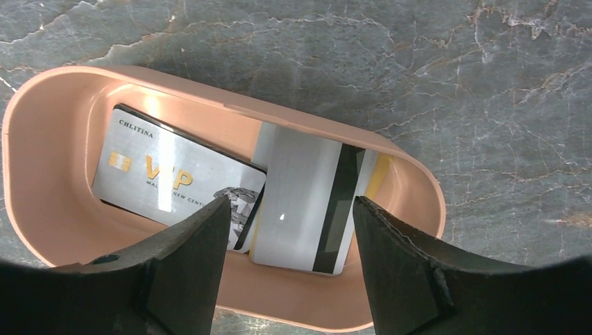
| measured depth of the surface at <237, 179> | 16.2 centimeters |
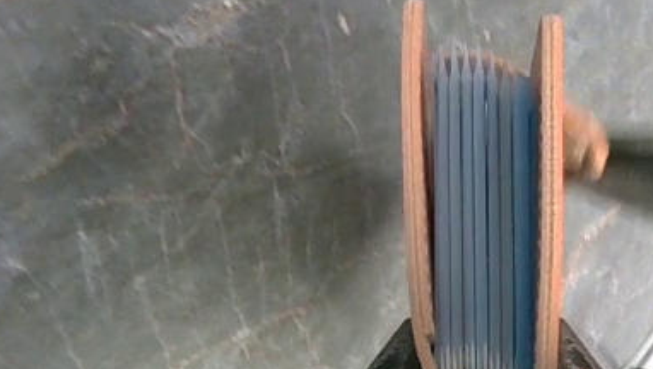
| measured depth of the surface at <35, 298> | 13.6 centimeters |
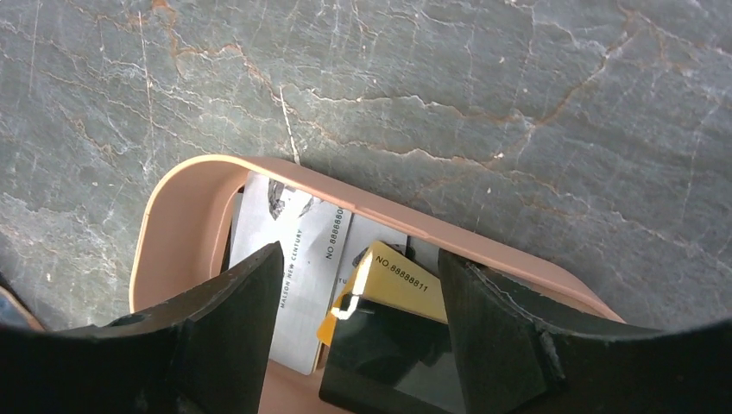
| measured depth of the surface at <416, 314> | 15.1 centimeters |
